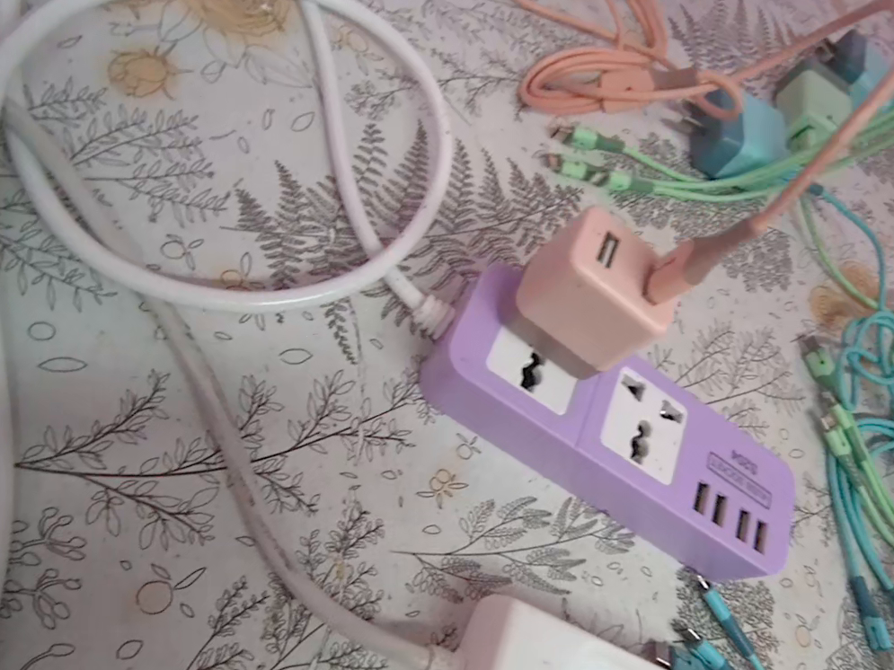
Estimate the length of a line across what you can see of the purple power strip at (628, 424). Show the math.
Actual size: about 5.6 cm
Opposite edges: (580, 497), (662, 374)
Size in pixels = sqrt((662 - 580)^2 + (497 - 374)^2) = 148 px
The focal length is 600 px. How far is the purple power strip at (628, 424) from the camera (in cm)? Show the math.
Distance = focal length * actual size / size in pixels = 600 * 5.6 / 148 = 22.7 cm
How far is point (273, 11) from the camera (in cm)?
24.6
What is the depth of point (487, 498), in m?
0.228
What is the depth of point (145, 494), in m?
0.180
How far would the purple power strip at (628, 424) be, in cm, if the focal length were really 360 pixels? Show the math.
Distance = focal length * actual size / size in pixels = 360 * 5.6 / 148 = 13.6 cm
